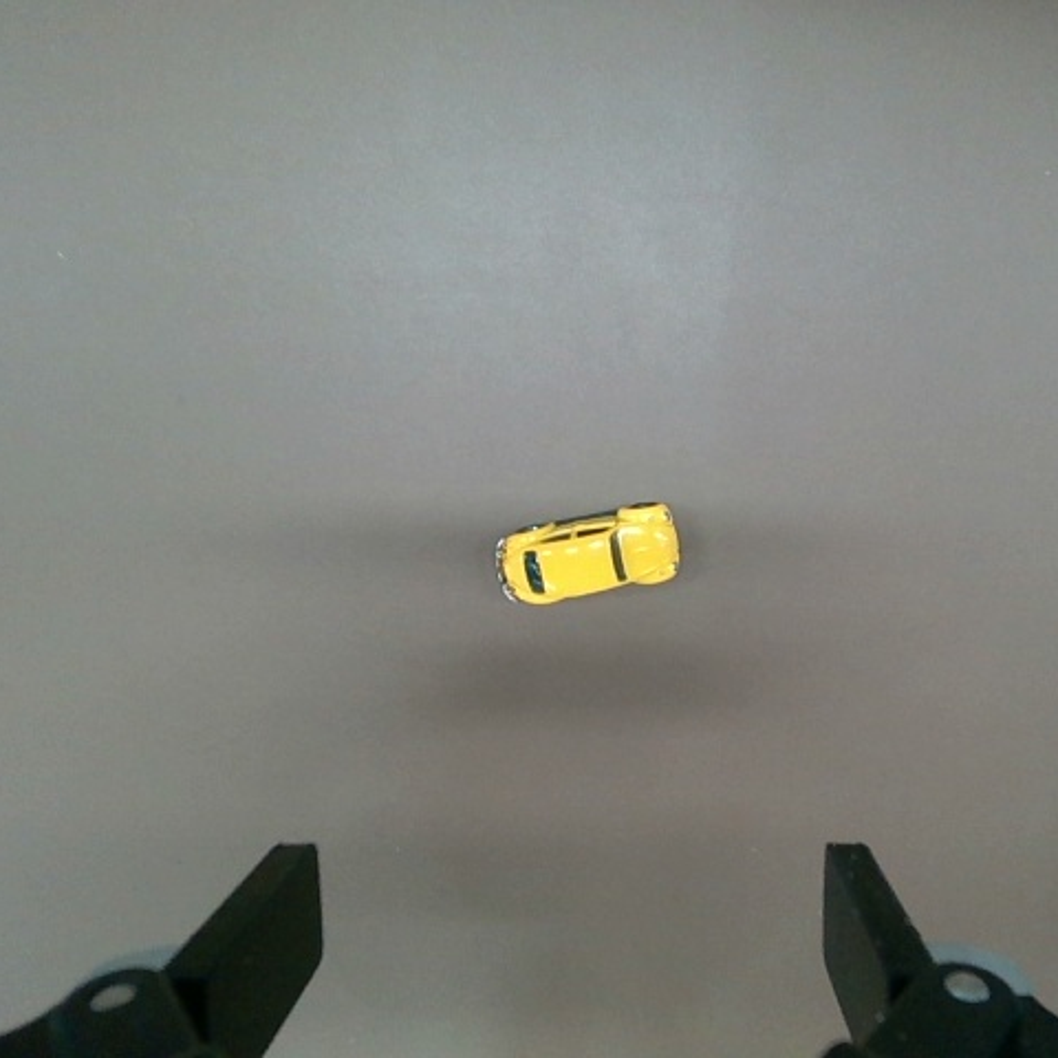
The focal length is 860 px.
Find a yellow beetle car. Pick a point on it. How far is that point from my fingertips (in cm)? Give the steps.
Where the fingertips would meet: at (574, 861), depth ≈ 16.4 cm
Yellow beetle car: at (629, 545), depth ≈ 49.3 cm
Ahead = object depth - fingertip depth = 49.3 - 16.4 = 32.9 cm
Right of the fingertips ≈ 1.1 cm
Down from the fingertips ≈ -5.8 cm
Straight-line distance = sqrt(ahead^2 + right^2 + down^2) = sqrt(32.9^2 + 1.1^2 + (-5.8)^2) = 33.4 cm
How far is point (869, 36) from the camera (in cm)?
47.6
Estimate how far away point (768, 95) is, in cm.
48.0
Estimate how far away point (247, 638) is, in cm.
52.8
